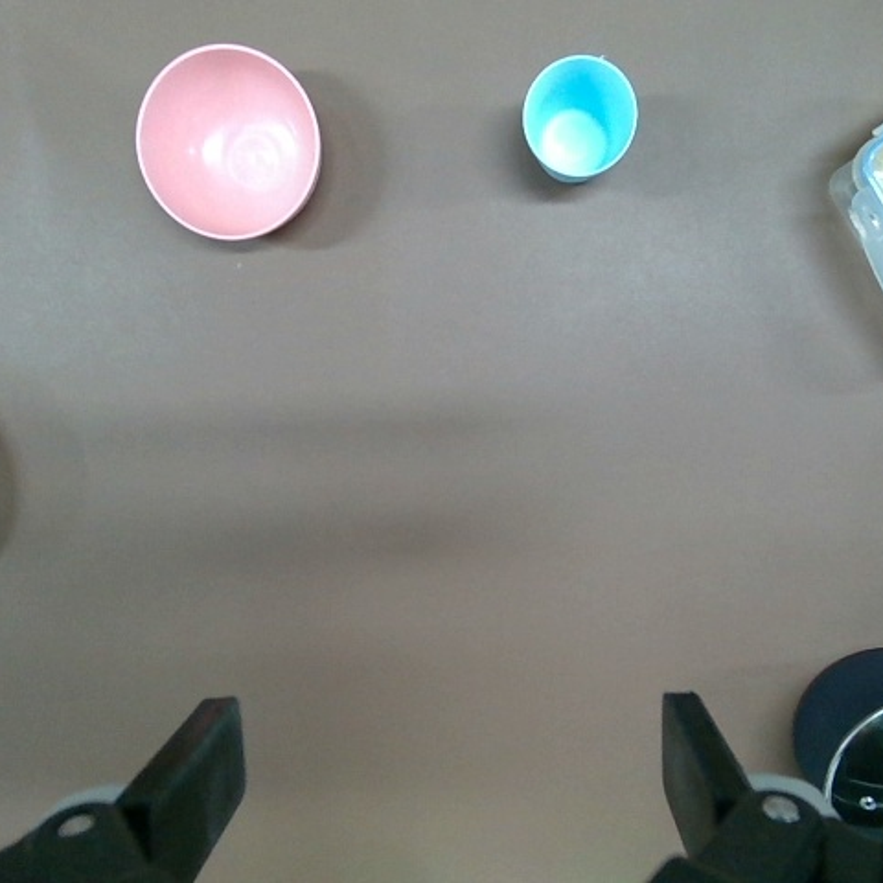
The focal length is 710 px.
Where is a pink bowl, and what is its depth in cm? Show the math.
Pixel: (227, 133)
Edges: (228, 45), (228, 240)
Size in the image = 240 − 45 = 195 px
Physical size ≈ 13.7 cm
Distance = focal length × physical size ÷ size in the image = 710 × 13.7 ÷ 195 = 49.9 cm
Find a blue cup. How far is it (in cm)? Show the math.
Pixel: (582, 102)
Edges: (553, 62), (606, 168)
Size in the image = √((606 − 553)² + (168 − 62)²) = 119 px
Physical size ≈ 8.4 cm
Distance = focal length × physical size ÷ size in the image = 710 × 8.4 ÷ 119 = 50.1 cm
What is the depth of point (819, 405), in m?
0.574
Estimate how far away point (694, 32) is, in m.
0.533
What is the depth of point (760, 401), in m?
0.576
